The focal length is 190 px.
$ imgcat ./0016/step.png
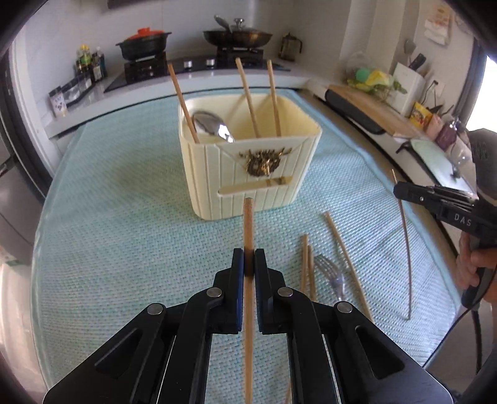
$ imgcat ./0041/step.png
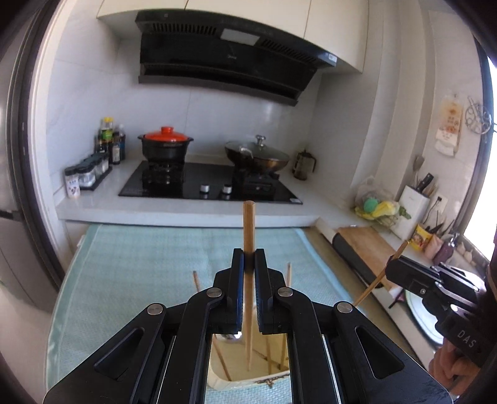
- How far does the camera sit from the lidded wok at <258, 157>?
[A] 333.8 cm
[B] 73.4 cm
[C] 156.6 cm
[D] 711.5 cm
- B
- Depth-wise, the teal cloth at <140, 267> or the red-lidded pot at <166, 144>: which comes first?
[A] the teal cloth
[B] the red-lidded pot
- A
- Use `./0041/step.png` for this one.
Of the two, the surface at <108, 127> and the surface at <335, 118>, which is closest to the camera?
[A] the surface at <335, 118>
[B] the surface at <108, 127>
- B
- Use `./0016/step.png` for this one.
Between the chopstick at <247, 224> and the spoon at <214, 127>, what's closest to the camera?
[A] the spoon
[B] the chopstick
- B
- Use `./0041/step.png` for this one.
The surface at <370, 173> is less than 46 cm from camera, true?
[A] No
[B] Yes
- A
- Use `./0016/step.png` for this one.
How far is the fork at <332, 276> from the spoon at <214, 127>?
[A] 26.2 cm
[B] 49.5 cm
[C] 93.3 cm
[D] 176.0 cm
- A
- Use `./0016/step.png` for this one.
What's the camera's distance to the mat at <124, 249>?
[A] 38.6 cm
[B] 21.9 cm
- B
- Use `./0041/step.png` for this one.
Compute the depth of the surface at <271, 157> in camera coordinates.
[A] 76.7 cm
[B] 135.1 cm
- A
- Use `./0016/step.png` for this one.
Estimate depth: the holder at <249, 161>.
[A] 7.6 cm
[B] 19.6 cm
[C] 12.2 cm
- B
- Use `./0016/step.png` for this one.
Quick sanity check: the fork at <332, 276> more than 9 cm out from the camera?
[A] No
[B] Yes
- B
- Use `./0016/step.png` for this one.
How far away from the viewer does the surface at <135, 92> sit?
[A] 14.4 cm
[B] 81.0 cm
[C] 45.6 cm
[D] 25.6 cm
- C
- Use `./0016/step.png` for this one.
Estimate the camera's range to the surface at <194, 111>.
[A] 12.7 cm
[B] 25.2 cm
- B
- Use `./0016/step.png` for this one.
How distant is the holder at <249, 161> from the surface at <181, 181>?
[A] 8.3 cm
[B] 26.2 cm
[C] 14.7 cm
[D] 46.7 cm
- C
